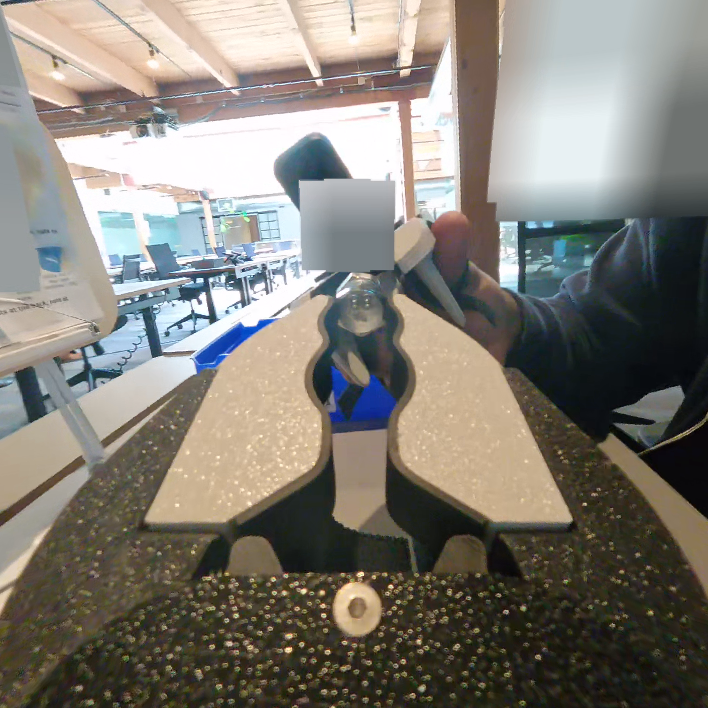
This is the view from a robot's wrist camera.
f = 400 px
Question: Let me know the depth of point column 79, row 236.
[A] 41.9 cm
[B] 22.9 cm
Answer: A

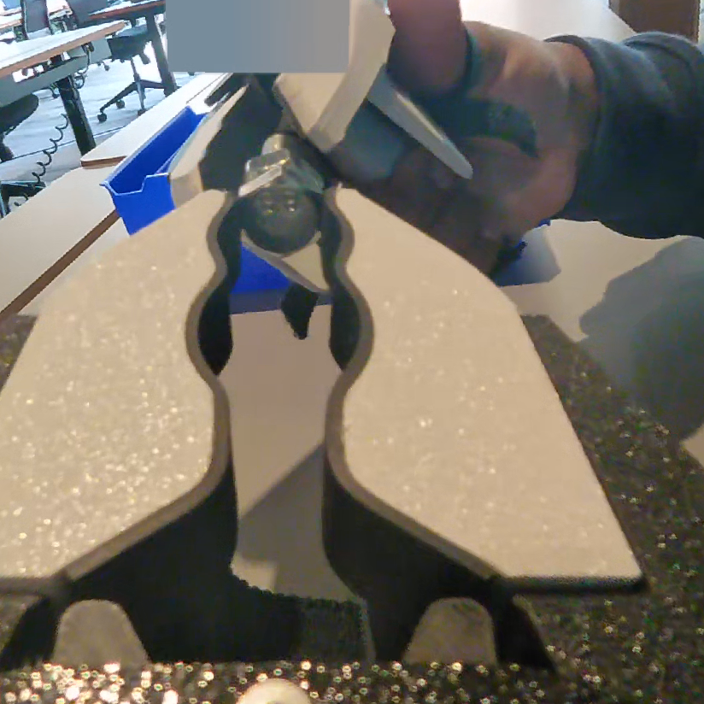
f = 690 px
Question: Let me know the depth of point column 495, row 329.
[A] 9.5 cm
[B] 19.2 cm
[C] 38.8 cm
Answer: A

